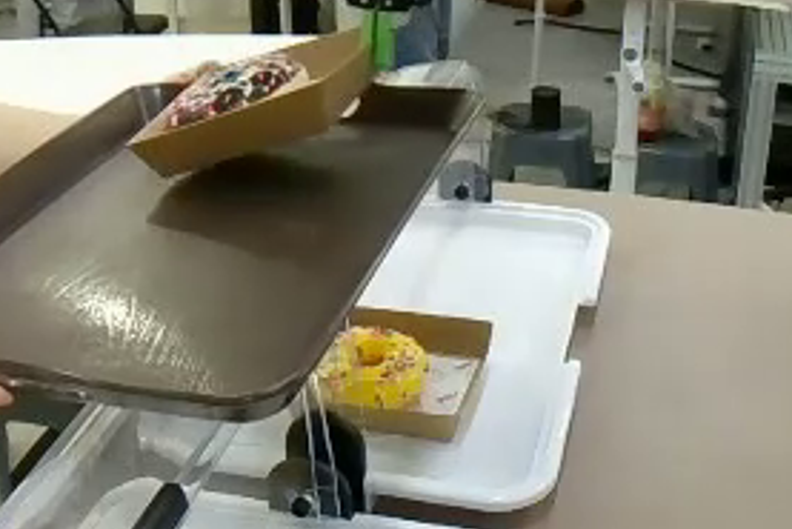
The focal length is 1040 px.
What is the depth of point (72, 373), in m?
0.47
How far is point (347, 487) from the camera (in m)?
0.64
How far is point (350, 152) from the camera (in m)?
0.68
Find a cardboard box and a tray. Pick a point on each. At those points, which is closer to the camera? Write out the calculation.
Cardboard box: at (335, 61), depth ≈ 62.7 cm
Tray: at (87, 278), depth ≈ 55.5 cm
Compare the depths: 55.5 < 62.7
Answer: tray
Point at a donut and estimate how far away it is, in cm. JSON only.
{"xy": [373, 364], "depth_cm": 80.2}
